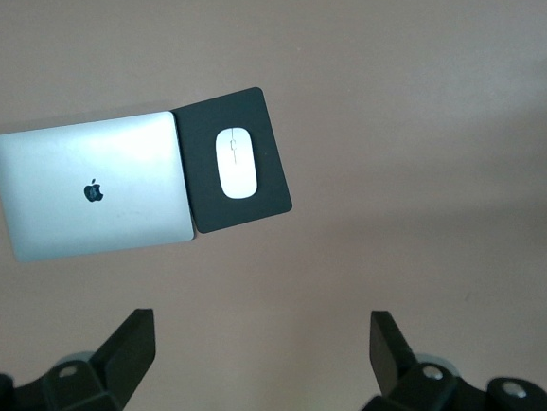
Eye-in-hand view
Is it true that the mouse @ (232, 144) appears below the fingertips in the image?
No.
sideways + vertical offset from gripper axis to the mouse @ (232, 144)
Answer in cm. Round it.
Left 7 cm, up 10 cm.
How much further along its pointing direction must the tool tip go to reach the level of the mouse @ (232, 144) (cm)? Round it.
43 cm.
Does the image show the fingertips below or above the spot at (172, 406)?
Above.
